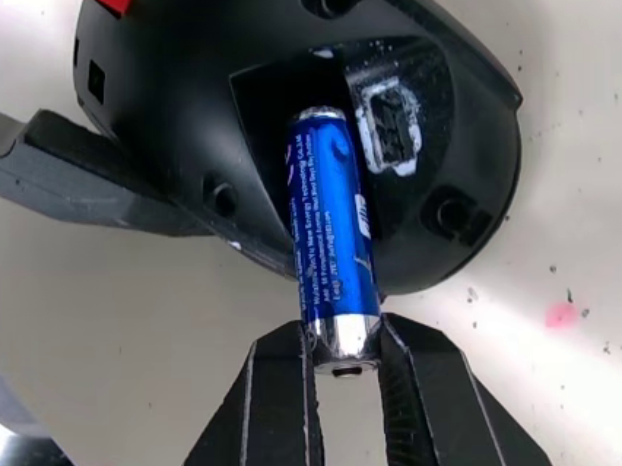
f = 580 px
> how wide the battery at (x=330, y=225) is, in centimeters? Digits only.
1.3
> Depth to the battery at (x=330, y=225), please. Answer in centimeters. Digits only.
9.9
